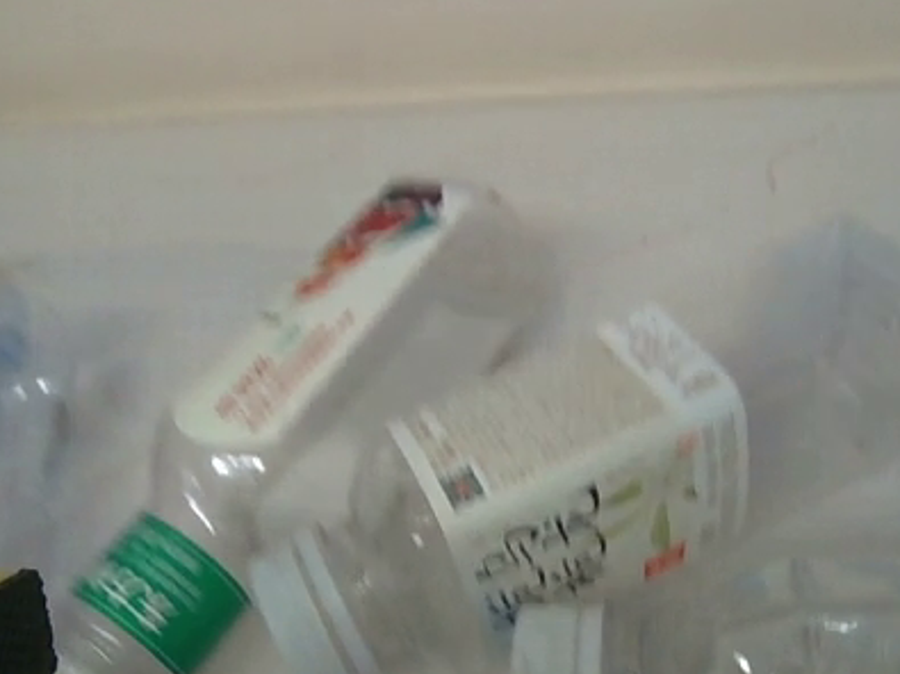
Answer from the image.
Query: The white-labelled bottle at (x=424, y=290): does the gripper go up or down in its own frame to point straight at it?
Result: In the end effector's frame, pointing straight at the white-labelled bottle at (x=424, y=290) requires the gripper to move down.
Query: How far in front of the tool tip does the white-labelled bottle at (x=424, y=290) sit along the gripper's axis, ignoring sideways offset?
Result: For the fingertips to be even with the white-labelled bottle at (x=424, y=290), the arm must advance 7.5 inches.
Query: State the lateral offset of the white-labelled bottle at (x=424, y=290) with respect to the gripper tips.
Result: I need to move sideways to line up with the white-labelled bottle at (x=424, y=290), and the move is 0.7 inches to the left.
